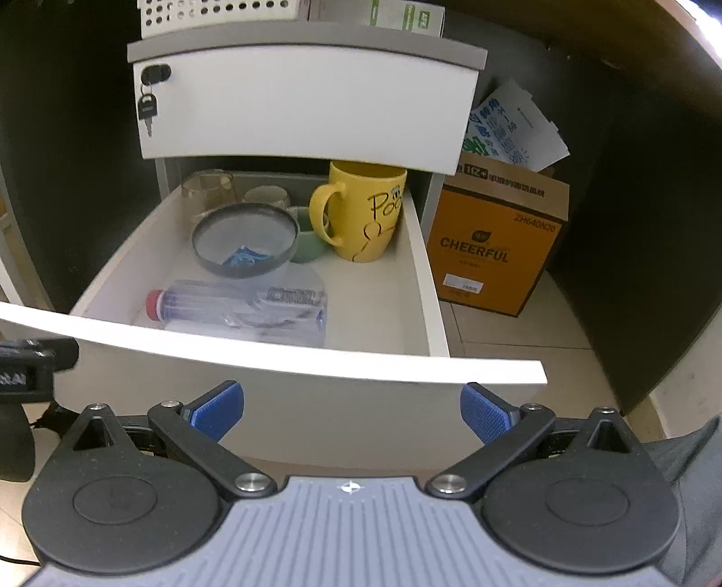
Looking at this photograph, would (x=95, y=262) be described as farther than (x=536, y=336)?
No

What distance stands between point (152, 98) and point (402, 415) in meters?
0.387

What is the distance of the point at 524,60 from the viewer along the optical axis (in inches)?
23.52

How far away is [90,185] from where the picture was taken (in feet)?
1.415

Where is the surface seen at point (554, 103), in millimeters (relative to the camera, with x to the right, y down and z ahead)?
(553, -543, 660)

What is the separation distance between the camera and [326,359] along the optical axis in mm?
142

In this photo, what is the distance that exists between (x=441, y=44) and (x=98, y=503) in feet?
1.274

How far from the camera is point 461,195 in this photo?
2.141ft

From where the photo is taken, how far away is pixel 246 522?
45 mm

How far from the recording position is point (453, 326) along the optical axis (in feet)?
2.594

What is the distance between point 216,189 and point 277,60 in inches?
7.13

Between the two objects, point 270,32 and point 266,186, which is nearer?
point 270,32

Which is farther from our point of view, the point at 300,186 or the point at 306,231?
the point at 300,186

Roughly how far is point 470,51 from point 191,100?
0.307m

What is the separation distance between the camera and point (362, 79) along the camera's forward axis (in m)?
0.290

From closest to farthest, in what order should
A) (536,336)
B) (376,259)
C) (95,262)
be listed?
(376,259), (95,262), (536,336)

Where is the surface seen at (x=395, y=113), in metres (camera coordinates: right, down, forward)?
(0.048, -0.204, 0.314)

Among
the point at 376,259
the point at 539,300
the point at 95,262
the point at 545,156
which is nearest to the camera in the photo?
the point at 376,259

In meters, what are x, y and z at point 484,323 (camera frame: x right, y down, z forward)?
(0.347, 0.048, 0.816)

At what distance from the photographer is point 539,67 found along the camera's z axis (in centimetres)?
59.9

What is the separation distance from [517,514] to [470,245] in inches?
29.46

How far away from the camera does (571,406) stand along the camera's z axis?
64.1 centimetres

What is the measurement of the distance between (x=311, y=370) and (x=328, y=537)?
0.096 meters
